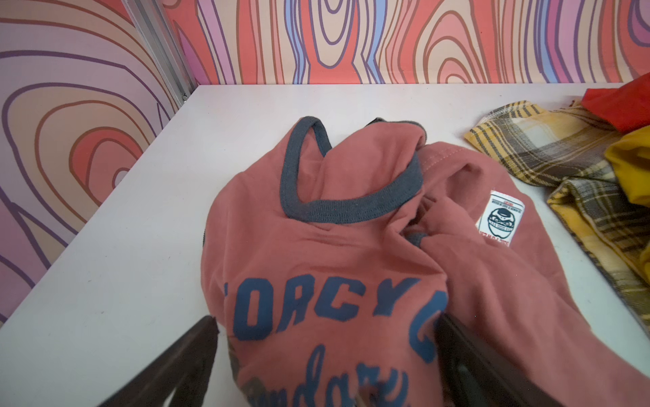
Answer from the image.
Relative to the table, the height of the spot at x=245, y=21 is 8cm.
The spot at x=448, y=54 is 3cm above the table.
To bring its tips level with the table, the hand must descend 7cm.
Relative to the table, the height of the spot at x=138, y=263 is 0cm.
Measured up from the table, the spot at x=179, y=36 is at 6cm.
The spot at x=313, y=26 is 7cm above the table.
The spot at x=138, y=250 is 0cm above the table.
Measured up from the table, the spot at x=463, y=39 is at 5cm.
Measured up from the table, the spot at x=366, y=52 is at 3cm.
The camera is 18cm above the table.
